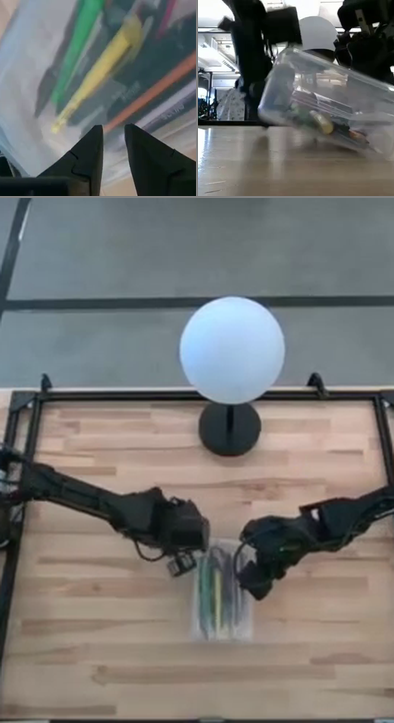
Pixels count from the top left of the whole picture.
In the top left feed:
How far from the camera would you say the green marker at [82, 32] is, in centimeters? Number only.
20.4
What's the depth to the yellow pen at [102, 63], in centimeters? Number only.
19.1
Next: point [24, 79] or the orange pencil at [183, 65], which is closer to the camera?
orange pencil at [183, 65]
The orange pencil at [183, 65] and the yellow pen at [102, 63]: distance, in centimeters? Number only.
7.3
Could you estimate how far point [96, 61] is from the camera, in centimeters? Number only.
19.6
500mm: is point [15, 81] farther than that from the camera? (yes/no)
No.
